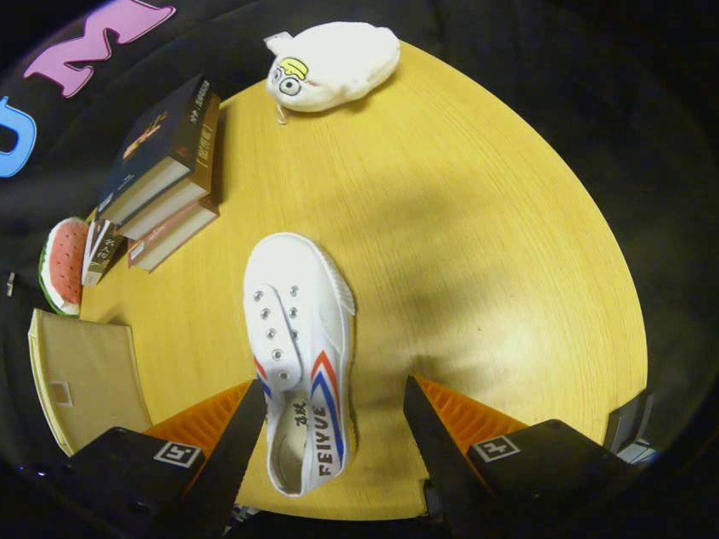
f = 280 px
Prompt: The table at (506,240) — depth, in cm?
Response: 21.0 cm, roughly.

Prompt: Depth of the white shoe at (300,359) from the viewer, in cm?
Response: Somewhere near 19.1 cm.

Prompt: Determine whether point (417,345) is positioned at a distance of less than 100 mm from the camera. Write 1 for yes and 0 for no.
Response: 0

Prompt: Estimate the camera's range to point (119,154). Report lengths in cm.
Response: Close to 28.9 cm.

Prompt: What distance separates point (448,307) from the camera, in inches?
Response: I'd estimate 8.4 in.

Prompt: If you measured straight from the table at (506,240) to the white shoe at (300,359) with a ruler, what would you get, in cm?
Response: Somewhere around 19.6 cm.

